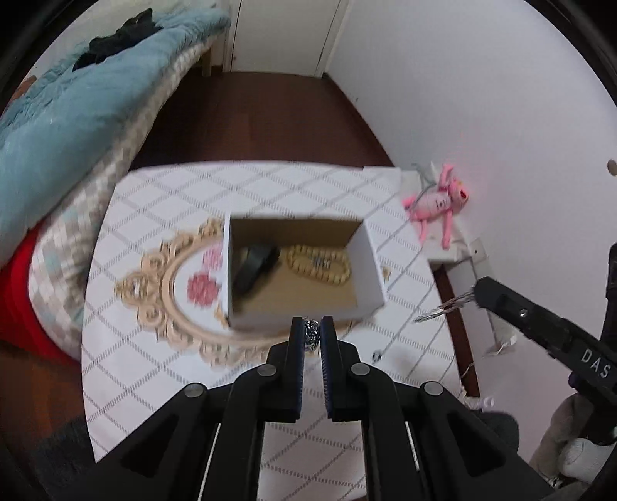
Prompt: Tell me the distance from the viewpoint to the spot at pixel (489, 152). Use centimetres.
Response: 59

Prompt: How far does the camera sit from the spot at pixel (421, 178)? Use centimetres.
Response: 88

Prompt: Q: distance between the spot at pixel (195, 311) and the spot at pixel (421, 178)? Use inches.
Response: 38

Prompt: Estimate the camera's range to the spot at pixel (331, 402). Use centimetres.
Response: 8

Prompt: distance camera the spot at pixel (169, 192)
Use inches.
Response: 13

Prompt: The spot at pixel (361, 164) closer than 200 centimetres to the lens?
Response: Yes

